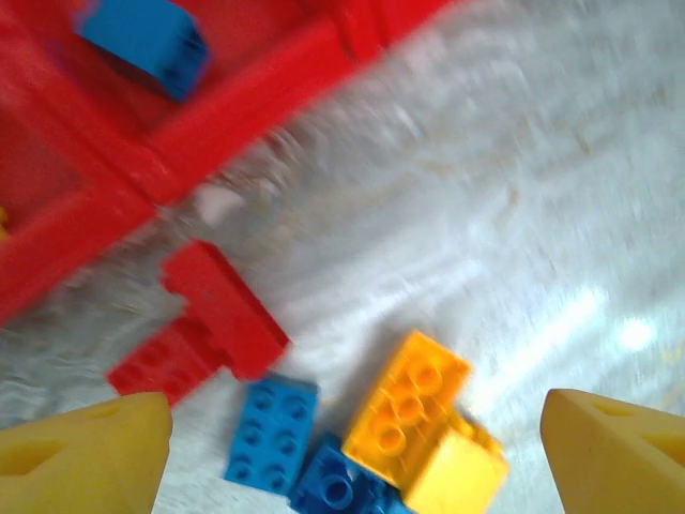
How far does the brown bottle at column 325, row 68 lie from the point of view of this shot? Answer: I don't see a brown bottle.
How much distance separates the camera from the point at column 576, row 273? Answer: 21.7 cm
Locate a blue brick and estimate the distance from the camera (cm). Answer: column 271, row 432, 18.9 cm
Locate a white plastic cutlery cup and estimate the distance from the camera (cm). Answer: I can't see the white plastic cutlery cup here.
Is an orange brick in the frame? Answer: yes
